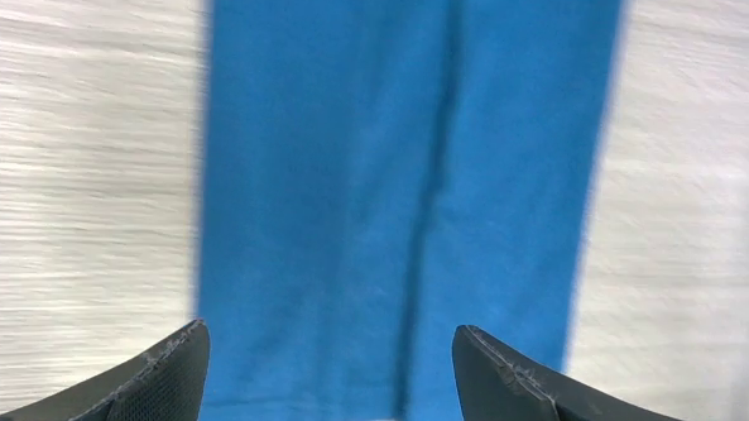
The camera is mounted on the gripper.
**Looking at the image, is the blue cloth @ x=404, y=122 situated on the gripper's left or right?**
right

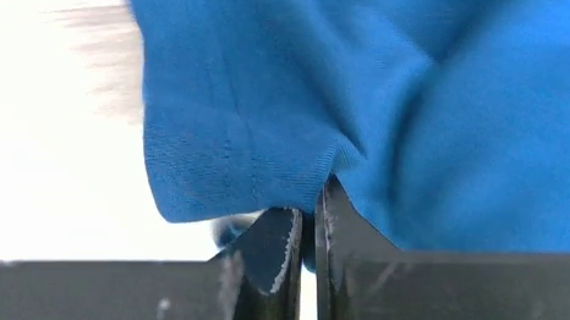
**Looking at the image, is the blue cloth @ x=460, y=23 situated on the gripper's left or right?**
right

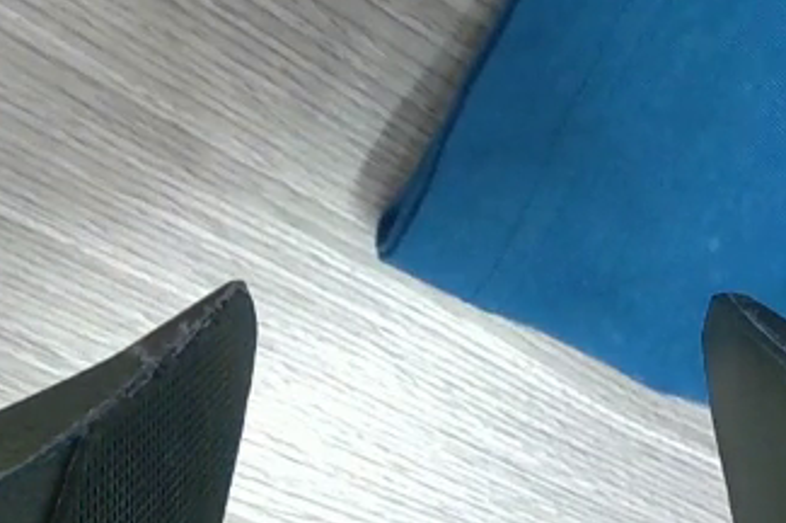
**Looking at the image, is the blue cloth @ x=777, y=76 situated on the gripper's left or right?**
right

